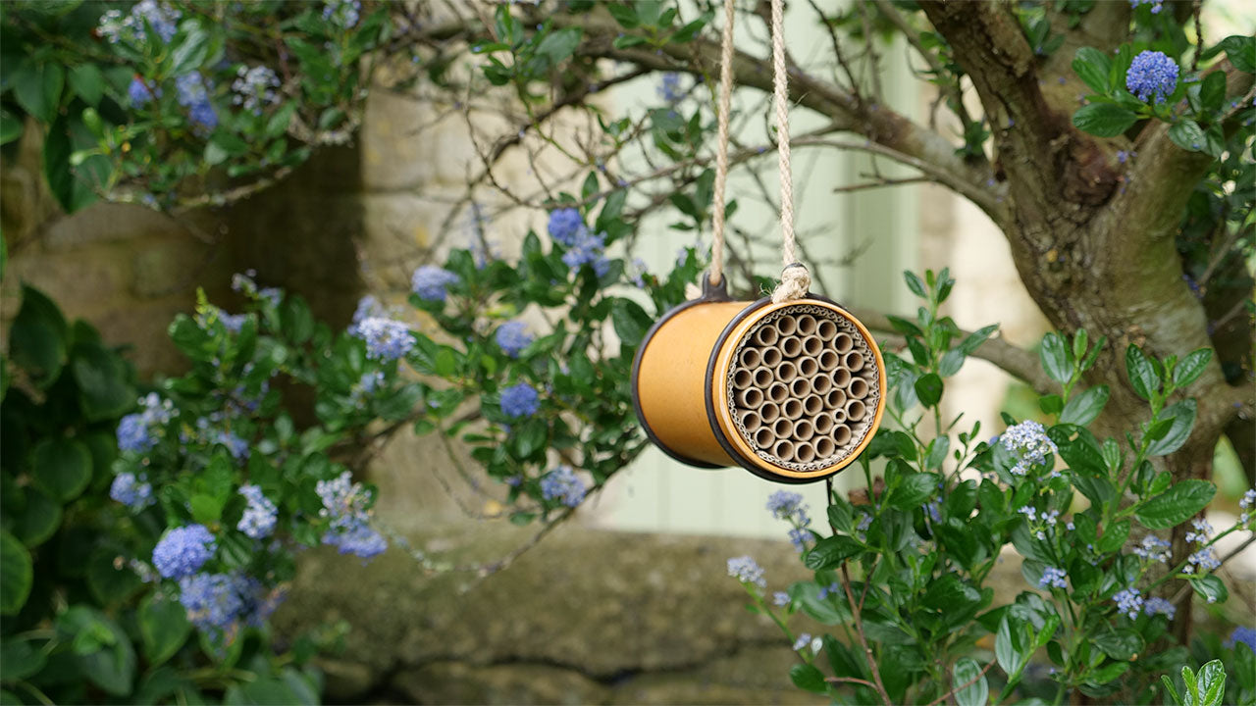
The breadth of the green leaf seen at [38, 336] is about 0.04 m.
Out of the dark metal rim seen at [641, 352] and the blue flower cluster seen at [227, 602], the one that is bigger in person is the dark metal rim.
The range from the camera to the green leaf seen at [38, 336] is 1.34 m.
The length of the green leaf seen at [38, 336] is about 0.08 m.
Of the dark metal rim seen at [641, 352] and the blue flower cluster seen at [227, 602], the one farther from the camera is the blue flower cluster.
